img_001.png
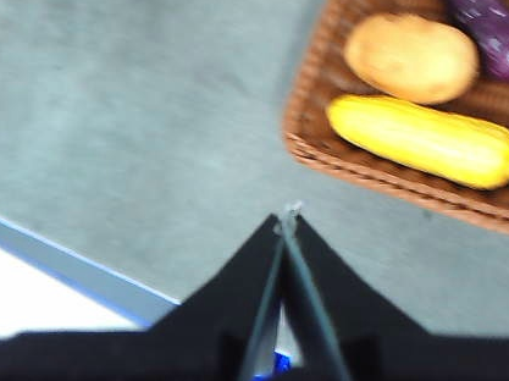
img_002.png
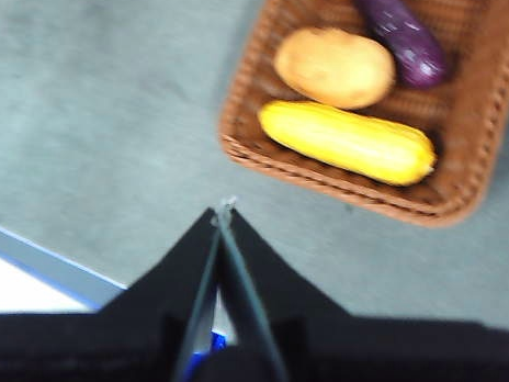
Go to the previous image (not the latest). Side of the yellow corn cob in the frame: right.
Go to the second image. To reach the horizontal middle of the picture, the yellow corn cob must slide left.
